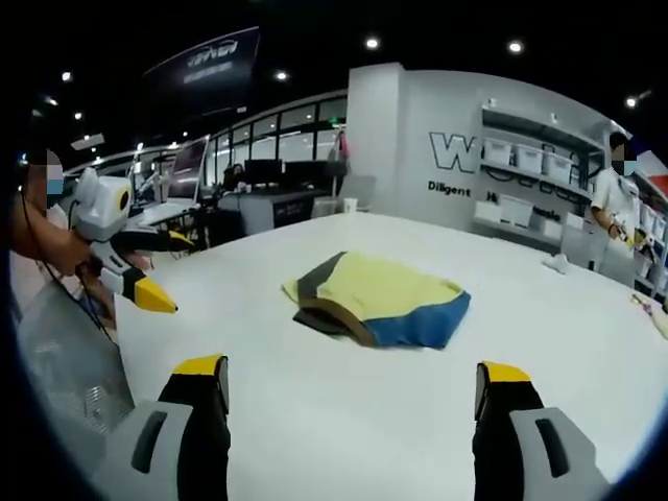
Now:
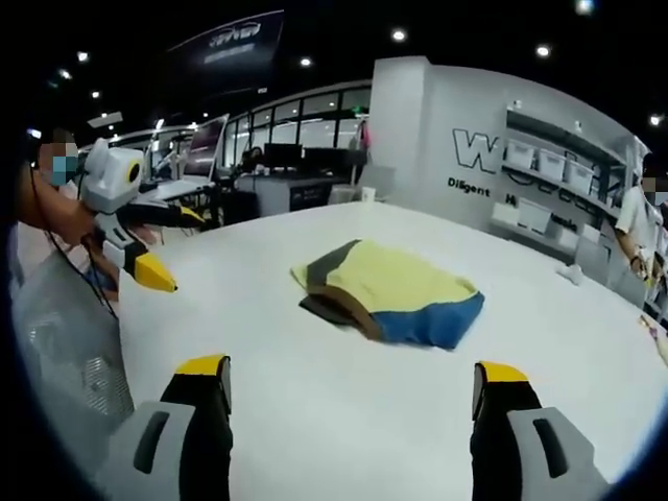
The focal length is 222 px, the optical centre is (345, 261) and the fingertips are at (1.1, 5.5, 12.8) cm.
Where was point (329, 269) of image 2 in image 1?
[318, 283]
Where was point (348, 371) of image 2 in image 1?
[344, 377]
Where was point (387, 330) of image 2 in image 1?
[378, 336]
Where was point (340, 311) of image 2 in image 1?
[333, 321]
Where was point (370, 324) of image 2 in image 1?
[361, 331]
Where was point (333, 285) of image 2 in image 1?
[323, 298]
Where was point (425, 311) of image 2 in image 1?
[413, 315]
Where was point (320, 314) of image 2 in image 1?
[314, 326]
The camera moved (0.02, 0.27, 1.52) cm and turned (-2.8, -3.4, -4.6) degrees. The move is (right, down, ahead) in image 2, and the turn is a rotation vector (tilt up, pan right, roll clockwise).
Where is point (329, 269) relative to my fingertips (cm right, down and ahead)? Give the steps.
Match in image 1: (318, 283)
Lens distortion: small
Without the rotation = (318, 283) rotated by (2.8, 3.4, 4.6) degrees = (330, 270)
Disparity in x = 330 - 329 = 1 px, too small to triangulate
Depth by eye ≈ 38.2 cm
Right of the camera ≈ -2.9 cm
Down from the camera ≈ 1.5 cm
Offset = (right, down, depth) - fingertips = (-2.9, 1.5, 38.2) - (1.1, 5.5, 12.8) = (-4.0, -4.0, 25.4) cm
Would closing now pinch that exact spot? no
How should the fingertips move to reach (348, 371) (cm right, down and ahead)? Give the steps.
Match in image 1: (344, 377)
Lens distortion: small
Without the rotation = (344, 377) rotated by (2.8, 3.4, 4.6) degrees = (348, 364)
Disparity in y = 364 - 371 = -7 px, too small to triangulate
Depth by eye ≈ 22.1 cm
Right of the camera ≈ 0.2 cm
Down from the camera ≈ 12.0 cm
Offset = (right, down, depth) - fingertips = (0.2, 12.0, 22.1) - (1.1, 5.5, 12.8) = (-0.9, 6.5, 9.3) cm
Would closing now pinch that exact spot? no
